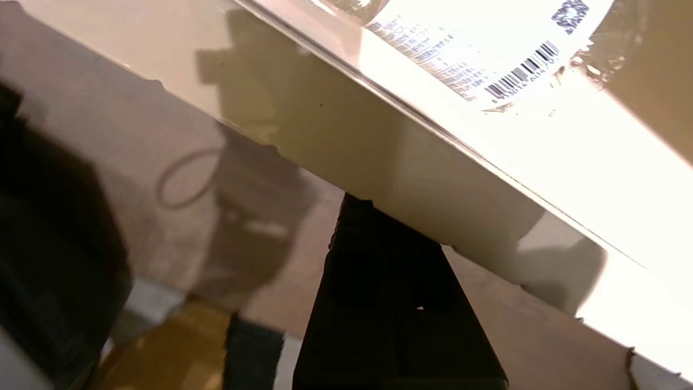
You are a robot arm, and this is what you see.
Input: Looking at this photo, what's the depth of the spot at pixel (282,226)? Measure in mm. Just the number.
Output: 536
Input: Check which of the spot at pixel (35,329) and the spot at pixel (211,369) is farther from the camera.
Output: spot at pixel (211,369)
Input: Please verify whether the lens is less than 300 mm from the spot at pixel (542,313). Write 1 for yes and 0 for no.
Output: 0
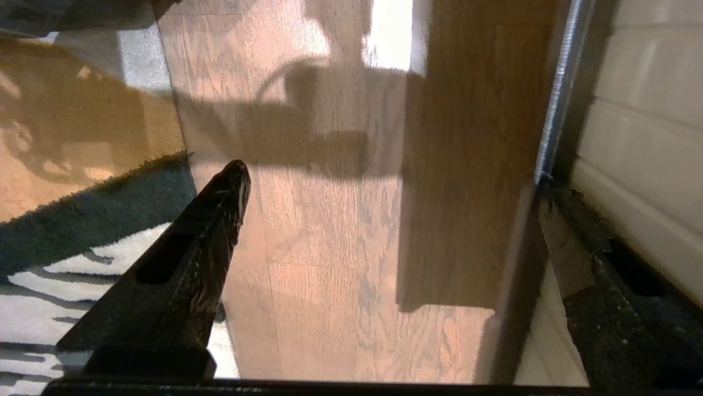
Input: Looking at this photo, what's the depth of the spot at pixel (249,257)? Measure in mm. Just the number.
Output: 502
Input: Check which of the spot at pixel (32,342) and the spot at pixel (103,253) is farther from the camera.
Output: spot at pixel (32,342)
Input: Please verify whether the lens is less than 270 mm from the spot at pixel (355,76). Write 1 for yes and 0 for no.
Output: 0
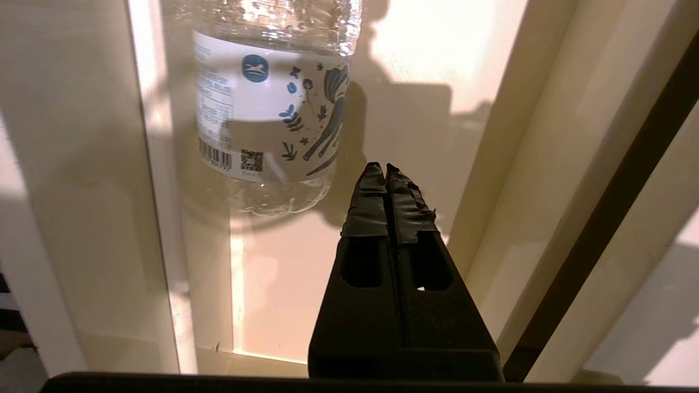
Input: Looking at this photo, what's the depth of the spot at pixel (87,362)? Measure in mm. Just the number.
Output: 153
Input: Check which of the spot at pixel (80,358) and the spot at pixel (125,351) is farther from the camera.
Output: spot at pixel (125,351)
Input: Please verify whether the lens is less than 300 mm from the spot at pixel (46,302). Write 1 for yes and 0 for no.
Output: 1
